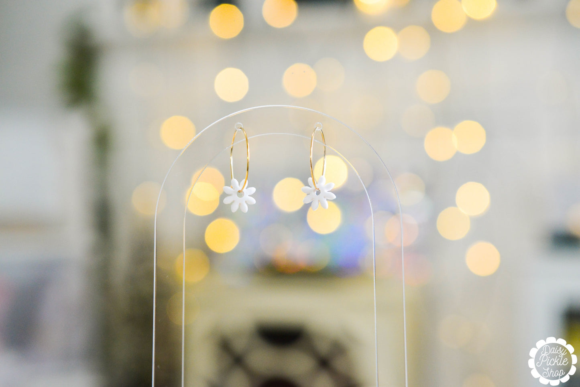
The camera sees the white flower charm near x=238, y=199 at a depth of 181 mm.
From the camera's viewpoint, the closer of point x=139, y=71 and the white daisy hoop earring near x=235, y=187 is the white daisy hoop earring near x=235, y=187.
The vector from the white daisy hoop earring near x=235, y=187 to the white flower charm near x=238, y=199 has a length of 4 mm.
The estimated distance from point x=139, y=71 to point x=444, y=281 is 158 mm.
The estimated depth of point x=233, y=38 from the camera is 216 mm.
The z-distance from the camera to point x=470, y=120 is 207 mm.
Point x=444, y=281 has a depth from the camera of 207 mm.
